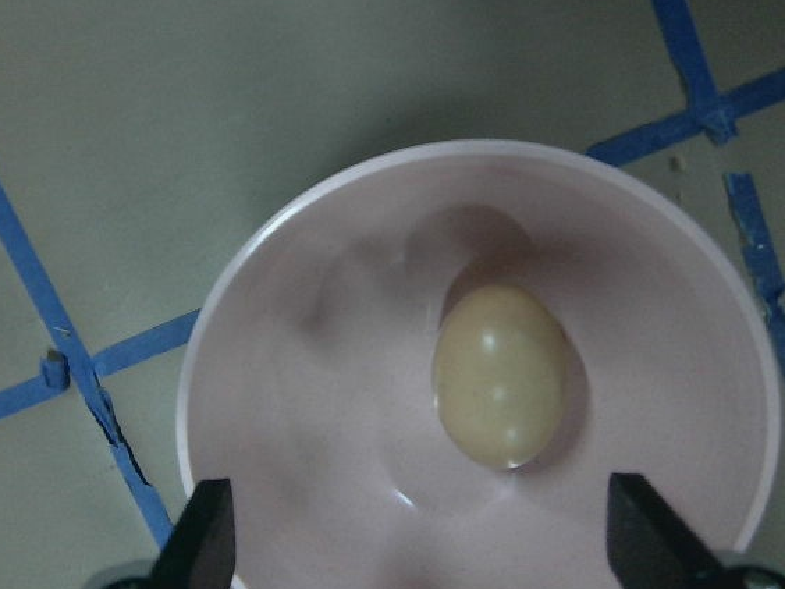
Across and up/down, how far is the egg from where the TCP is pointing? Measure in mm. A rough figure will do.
right 28; up 30

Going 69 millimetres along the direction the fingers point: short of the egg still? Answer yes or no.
No

